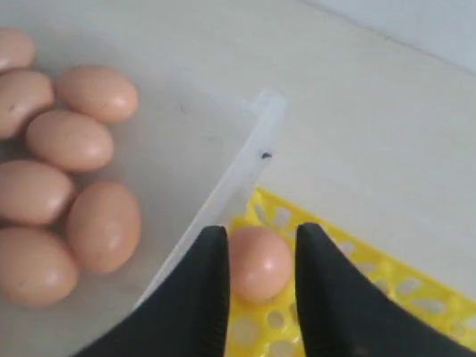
### The placed egg — how far ahead of the fingertips along the approach axis?
9.7 centimeters.

### Is the placed egg within 5 centimeters of the gripper's line of approach?
Nope.

